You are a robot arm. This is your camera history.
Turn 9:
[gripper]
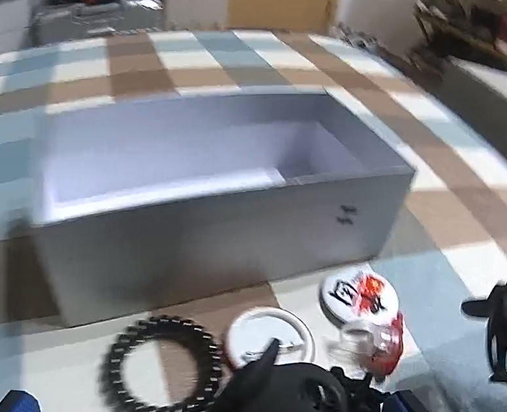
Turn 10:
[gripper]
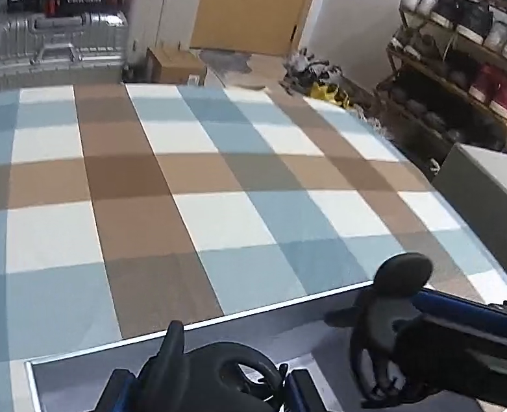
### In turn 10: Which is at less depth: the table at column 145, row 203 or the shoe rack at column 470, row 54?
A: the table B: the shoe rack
A: the table

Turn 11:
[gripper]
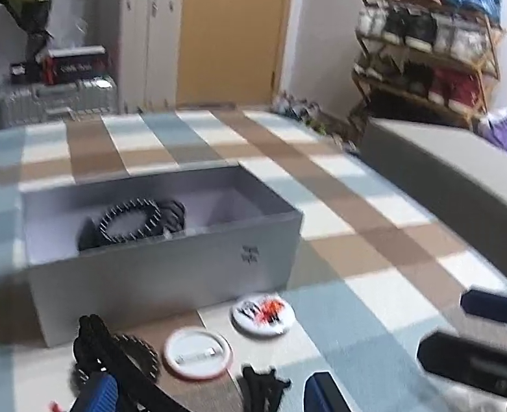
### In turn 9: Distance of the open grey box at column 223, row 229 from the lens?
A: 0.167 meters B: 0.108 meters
A: 0.167 meters

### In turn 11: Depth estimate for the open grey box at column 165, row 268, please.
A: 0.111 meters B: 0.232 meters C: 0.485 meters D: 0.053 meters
B: 0.232 meters

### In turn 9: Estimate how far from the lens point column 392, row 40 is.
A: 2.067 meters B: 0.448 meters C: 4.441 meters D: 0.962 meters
A: 2.067 meters

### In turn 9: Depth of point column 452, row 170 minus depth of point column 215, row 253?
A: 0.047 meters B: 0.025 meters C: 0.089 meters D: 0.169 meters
D: 0.169 meters

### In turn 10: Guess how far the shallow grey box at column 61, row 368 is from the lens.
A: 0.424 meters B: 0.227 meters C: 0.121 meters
C: 0.121 meters

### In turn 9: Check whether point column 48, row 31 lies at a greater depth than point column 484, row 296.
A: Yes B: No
A: Yes

